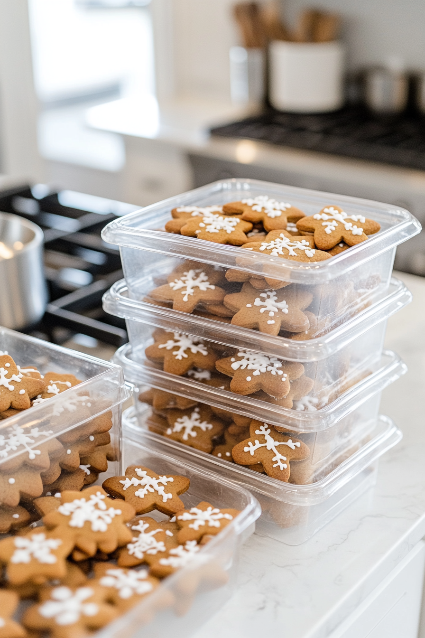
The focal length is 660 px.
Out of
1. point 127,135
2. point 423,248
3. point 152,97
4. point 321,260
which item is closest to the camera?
point 321,260

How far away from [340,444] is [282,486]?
11cm

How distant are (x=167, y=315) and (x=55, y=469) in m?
0.21

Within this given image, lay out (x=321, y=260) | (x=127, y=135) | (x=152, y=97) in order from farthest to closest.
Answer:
(x=152, y=97) → (x=127, y=135) → (x=321, y=260)

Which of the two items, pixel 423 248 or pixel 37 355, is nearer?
pixel 37 355

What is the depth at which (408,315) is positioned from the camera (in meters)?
1.16

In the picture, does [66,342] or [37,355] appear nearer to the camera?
[37,355]

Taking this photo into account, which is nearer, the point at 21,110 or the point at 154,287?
the point at 154,287

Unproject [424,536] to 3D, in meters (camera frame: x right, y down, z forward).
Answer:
(0.24, 0.25, 0.75)

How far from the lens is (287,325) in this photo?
659mm

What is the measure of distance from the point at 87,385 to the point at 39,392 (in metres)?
0.06

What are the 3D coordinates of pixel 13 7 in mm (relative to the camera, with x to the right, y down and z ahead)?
(-974, -1528, 3229)

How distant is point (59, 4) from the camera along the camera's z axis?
14.6ft

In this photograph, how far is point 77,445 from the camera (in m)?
0.65

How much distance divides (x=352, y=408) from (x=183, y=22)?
9.32ft

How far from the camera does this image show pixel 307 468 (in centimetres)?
70

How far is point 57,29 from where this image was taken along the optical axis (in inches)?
177

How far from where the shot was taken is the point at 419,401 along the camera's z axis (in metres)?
0.95

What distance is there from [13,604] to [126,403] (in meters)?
0.47

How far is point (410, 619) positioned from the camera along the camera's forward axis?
31.6 inches

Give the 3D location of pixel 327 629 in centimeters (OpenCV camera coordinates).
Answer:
(11, 28, 60)

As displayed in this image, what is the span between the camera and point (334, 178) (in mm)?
2166

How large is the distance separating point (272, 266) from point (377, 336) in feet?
0.77
